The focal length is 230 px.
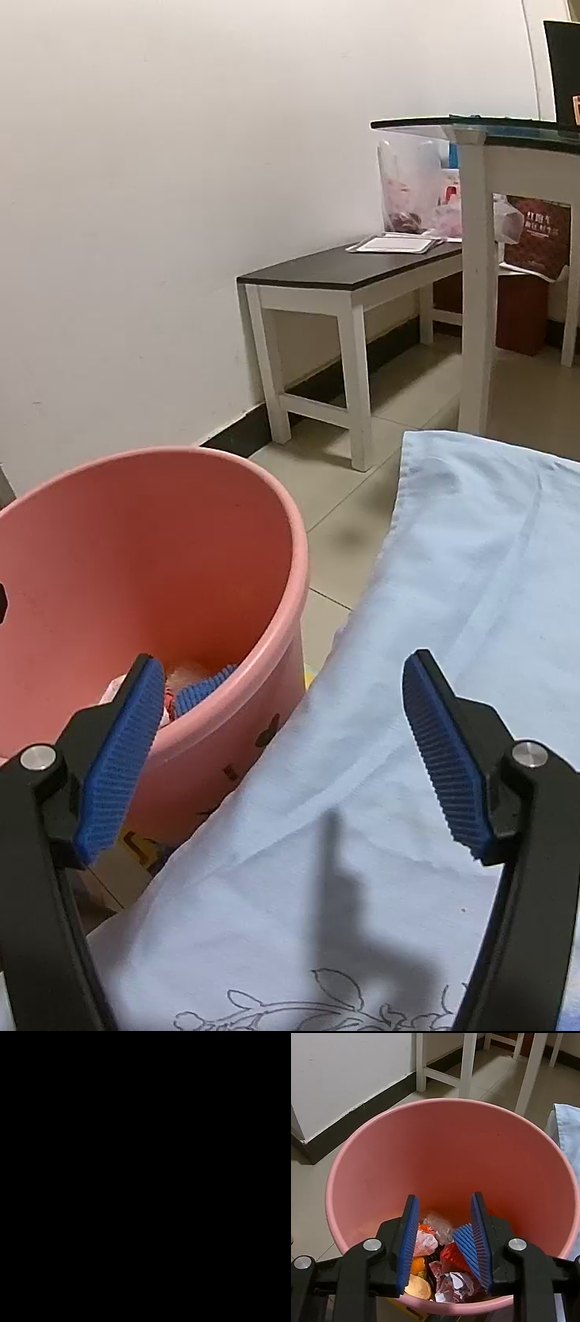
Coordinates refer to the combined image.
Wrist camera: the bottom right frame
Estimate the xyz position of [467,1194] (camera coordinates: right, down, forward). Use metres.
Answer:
(0.046, 0.026, 0.341)

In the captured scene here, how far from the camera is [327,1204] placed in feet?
0.559

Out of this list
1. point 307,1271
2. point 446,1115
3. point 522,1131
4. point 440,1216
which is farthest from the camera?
point 440,1216

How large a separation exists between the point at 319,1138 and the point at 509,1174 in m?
0.763

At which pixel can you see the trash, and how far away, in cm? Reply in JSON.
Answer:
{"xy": [444, 1255], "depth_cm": 29.9}

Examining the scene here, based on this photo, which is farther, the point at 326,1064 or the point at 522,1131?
the point at 326,1064

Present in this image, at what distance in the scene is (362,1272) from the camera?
6.9 centimetres

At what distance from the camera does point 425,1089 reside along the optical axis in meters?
1.187

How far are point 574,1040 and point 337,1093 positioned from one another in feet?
5.741

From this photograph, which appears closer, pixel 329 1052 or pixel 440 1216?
pixel 440 1216

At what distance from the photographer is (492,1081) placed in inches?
51.19

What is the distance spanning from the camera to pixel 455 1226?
37.4cm

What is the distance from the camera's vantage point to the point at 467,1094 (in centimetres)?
104.6

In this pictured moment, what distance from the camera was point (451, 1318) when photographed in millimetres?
322

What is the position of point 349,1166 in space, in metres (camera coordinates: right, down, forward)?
(-0.083, -0.009, 0.215)

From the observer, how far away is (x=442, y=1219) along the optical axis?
0.375 meters

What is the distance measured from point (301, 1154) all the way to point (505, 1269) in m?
1.006

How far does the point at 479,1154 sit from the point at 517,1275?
0.233m
